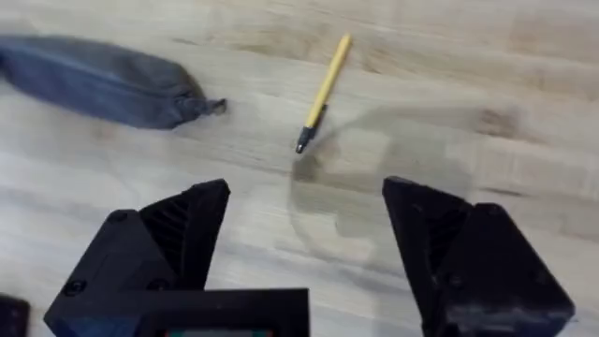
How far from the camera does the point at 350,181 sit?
39.8 centimetres

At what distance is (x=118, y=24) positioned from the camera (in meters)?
0.417

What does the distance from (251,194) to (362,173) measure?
13.5cm

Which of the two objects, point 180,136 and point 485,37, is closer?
point 485,37

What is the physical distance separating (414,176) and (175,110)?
0.277m

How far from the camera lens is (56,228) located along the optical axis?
0.448 metres

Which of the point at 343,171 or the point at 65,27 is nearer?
the point at 343,171

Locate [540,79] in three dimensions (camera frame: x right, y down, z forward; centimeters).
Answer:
(25.3, -9.1, 36.6)

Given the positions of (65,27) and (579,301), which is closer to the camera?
(579,301)

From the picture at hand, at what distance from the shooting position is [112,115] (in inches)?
15.09

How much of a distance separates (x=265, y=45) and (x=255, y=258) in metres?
0.255

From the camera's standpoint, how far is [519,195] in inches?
14.85

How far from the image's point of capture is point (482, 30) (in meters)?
0.369

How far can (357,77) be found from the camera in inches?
15.28

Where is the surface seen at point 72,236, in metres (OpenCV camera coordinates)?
(-0.301, 0.095, 0.446)

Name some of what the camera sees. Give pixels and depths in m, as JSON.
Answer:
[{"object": "yellow pen", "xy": [324, 93], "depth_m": 0.387}, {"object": "bag", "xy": [103, 80], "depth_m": 0.342}]

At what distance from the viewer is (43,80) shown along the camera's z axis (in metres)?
0.352
